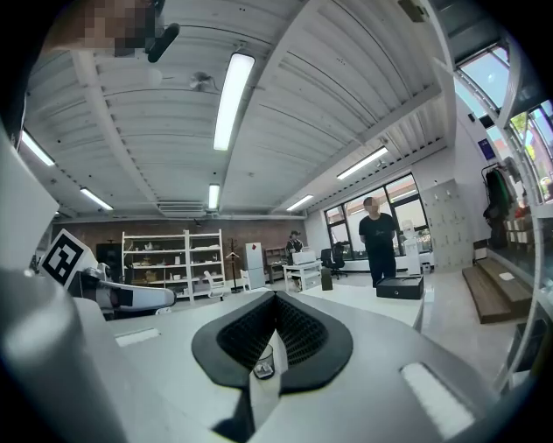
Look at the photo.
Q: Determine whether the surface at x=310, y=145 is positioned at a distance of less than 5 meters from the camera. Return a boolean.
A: True
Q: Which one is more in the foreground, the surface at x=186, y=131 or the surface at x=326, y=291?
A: The surface at x=326, y=291.
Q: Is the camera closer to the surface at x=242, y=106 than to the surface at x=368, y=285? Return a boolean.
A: True
